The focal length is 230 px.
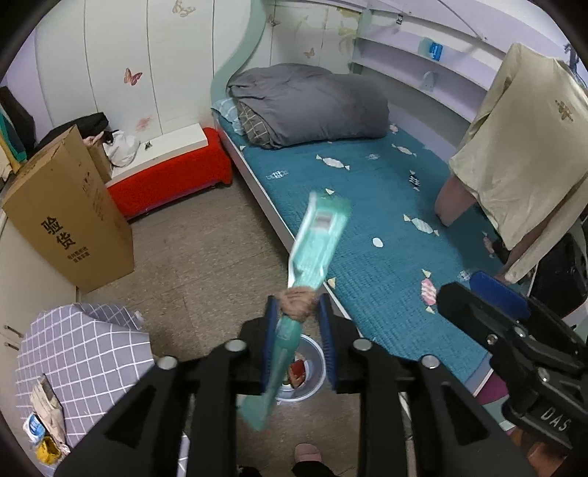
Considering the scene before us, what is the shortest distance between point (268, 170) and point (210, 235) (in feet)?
1.784

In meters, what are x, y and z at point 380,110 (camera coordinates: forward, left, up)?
(1.059, -0.486, 0.773)

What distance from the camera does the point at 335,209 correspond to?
5.68 inches

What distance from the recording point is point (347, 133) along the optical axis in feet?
3.591

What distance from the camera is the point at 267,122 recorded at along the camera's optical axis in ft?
2.980

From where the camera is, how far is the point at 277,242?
4.043ft

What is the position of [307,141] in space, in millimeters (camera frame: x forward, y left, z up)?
(1066, -58, 527)

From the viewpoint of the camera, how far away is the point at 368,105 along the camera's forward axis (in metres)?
1.015

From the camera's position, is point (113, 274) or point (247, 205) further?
point (247, 205)

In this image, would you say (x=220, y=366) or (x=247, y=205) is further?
(x=247, y=205)

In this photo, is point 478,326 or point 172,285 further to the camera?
point 172,285

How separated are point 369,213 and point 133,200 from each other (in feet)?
4.209

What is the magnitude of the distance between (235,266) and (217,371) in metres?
1.113

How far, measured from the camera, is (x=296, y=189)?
0.878 metres

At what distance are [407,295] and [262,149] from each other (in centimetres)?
90.3

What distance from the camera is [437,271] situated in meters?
0.699

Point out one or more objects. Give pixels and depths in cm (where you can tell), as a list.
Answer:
- teal cover (371,228): 79.2 cm
- checked-cloth table (81,352)
- long teal wrapper (312,253): 13.3 cm
- red bench (173,180): 116.1 cm
- cardboard box (70,217)
- small grey trash bin (307,382)

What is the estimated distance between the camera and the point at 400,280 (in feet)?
2.204
